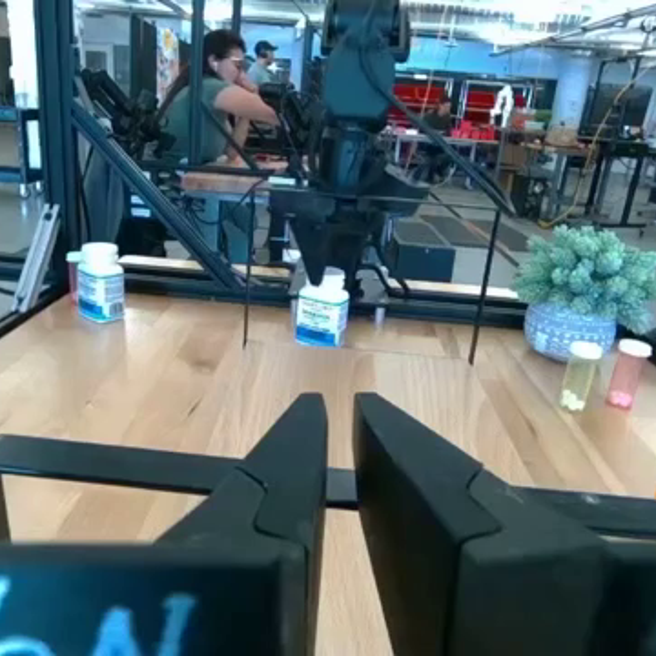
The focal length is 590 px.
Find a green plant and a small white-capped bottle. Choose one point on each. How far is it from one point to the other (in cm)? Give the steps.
Green plant: pixel (587, 274), depth: about 59.9 cm
Small white-capped bottle: pixel (323, 301), depth: about 63.4 cm
Gap across the image: about 26.9 cm
Depth gap = 63.4 - 59.9 = 3.5 cm
Total distance = sqrt(gap across the image^2 + depth gap^2) = sqrt(26.9^2 + 3.5^2) = 27.1 cm
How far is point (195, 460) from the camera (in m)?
0.112
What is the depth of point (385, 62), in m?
0.492
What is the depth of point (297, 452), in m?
0.080
